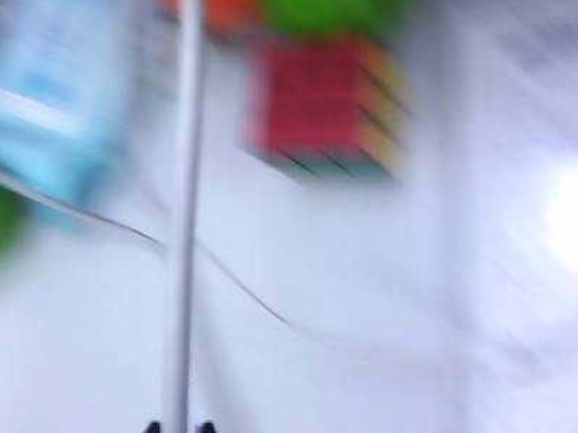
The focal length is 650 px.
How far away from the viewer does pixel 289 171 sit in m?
0.343

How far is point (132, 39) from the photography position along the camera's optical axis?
0.377 metres

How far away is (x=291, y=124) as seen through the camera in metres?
0.300

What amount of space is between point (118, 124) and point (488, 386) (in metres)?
0.246

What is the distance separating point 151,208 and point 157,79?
8.1 centimetres

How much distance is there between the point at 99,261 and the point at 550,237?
257 millimetres

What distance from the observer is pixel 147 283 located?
0.388 metres

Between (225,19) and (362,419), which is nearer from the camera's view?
(362,419)

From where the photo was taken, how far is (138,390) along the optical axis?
0.377 m

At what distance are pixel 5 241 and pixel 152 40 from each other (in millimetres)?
160

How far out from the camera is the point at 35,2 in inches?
16.19

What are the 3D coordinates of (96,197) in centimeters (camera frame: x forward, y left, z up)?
(41.6, 12.5, 1.2)

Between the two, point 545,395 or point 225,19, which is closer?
point 545,395

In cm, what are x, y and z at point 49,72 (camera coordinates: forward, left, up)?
(39.4, 14.9, 9.0)

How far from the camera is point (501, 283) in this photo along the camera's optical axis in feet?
0.996

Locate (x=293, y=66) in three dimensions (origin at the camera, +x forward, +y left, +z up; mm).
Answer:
(307, -2, 71)

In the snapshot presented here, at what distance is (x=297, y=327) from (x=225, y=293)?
4.7 cm

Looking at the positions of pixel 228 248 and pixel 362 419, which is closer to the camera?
pixel 362 419

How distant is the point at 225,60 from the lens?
0.394 meters

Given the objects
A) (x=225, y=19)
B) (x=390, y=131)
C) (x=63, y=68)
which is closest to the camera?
(x=390, y=131)

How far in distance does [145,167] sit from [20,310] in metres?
0.128

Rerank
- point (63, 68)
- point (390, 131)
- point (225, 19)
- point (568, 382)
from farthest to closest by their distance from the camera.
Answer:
point (63, 68) → point (225, 19) → point (390, 131) → point (568, 382)

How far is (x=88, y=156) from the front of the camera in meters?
0.382
